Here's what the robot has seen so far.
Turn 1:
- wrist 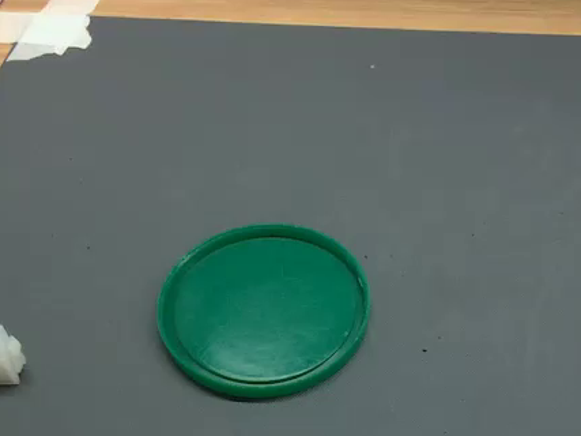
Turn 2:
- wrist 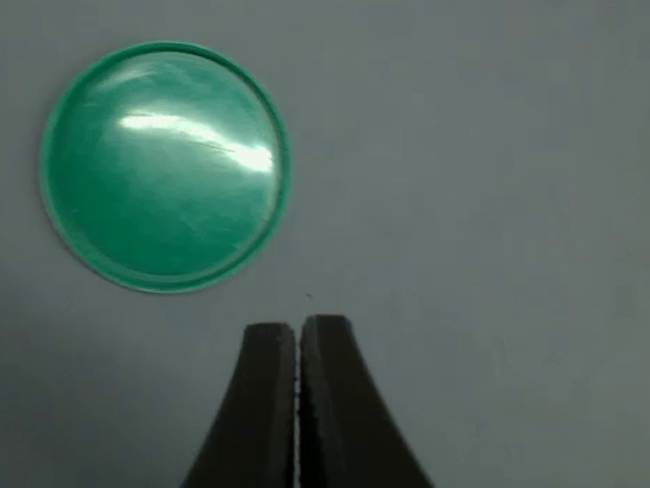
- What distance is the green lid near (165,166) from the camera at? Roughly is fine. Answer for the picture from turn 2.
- approximately 30 cm
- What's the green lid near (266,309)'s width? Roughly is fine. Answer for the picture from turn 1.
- approximately 8 cm
